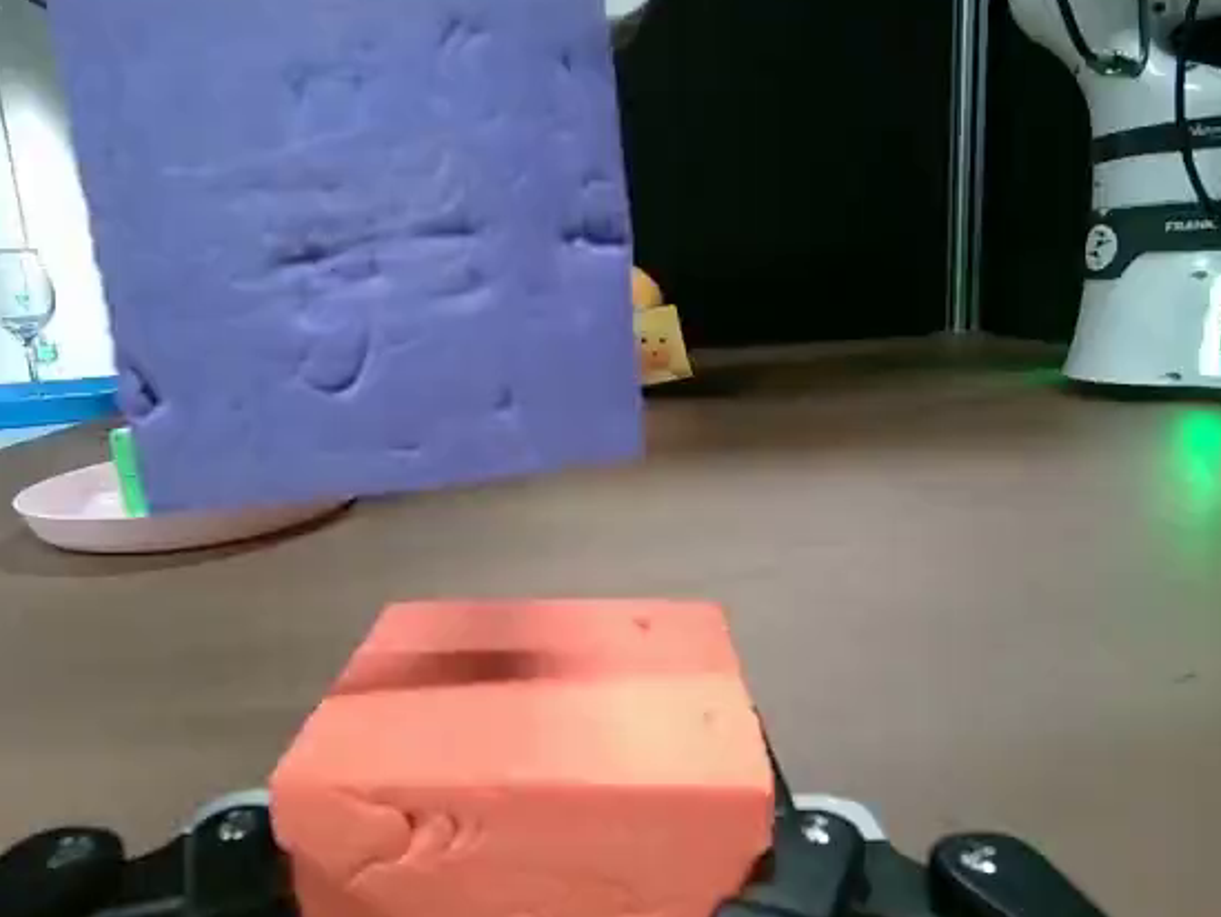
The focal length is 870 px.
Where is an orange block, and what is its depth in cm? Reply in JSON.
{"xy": [525, 791], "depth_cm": 9.6}
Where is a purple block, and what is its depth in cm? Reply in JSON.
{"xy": [347, 147], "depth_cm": 9.7}
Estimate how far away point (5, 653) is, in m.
0.303
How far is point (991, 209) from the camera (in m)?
1.299
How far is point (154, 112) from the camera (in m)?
0.093
